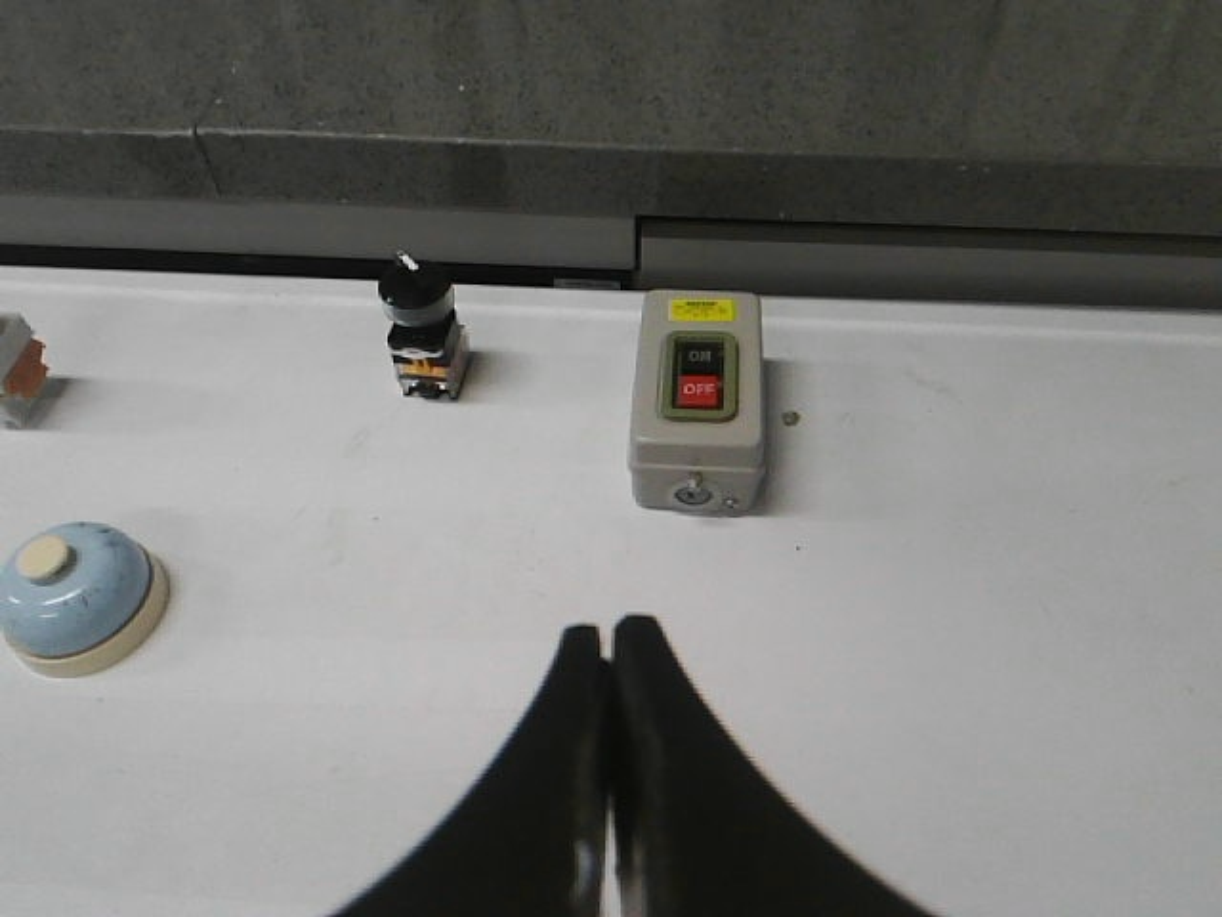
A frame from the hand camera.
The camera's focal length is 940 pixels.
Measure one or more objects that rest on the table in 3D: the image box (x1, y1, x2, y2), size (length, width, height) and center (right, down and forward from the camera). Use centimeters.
- gray power switch box: [628, 290, 766, 516], [9.5, 5.6, 5.3], [4.0, -2.5, 43.8] cm

